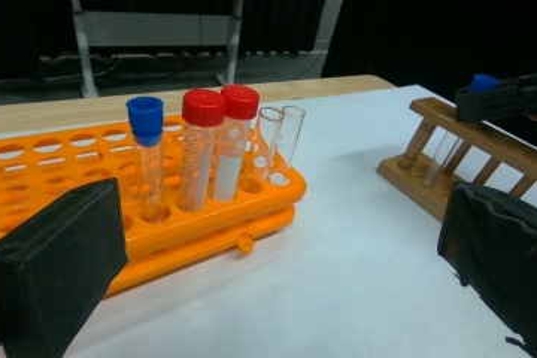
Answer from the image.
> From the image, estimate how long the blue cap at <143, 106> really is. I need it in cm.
2.2 cm.
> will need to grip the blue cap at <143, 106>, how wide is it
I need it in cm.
1.4 cm.
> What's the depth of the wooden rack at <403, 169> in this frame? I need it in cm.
33.5 cm.
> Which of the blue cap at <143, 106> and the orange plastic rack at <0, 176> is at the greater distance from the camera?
The orange plastic rack.
